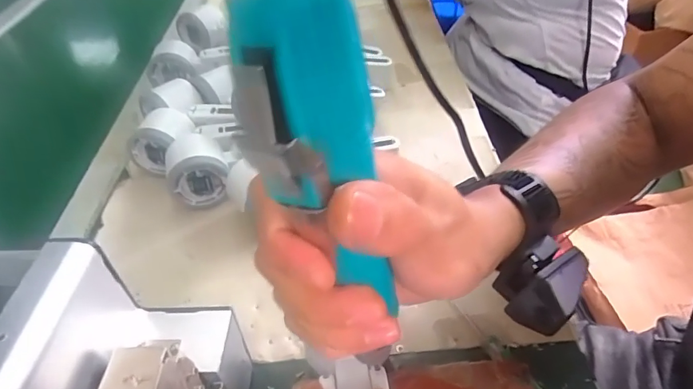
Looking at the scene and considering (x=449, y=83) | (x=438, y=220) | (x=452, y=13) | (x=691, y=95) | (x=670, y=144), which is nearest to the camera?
(x=438, y=220)

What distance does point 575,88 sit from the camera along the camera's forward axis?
2.300 feet

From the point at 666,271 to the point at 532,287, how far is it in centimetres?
122.7

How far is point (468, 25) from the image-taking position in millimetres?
768

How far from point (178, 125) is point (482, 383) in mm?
381

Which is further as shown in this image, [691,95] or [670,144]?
[670,144]

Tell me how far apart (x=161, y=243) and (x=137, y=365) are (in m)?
0.204

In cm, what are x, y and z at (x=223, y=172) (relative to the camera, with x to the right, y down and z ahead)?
(-11.6, -2.0, 42.2)

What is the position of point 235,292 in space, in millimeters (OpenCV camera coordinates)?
(-91, 81, 368)

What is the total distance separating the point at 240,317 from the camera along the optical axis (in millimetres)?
351

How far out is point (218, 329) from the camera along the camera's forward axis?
0.263 meters

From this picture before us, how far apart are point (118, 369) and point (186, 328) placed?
1.99 inches

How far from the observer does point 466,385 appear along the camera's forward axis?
263mm

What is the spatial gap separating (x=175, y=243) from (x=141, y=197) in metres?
0.081

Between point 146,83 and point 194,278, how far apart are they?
31.6cm

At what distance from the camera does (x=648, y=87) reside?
1.053 feet

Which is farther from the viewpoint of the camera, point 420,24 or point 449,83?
point 420,24

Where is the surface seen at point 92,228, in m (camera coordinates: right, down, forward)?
(-0.239, 0.032, 0.422)

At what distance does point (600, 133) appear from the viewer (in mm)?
310

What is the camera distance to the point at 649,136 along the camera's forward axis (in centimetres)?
32.2

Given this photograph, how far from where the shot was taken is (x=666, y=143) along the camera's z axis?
0.335 meters

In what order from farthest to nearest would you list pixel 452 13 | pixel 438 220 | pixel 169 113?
1. pixel 452 13
2. pixel 169 113
3. pixel 438 220

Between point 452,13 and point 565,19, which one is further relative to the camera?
point 452,13
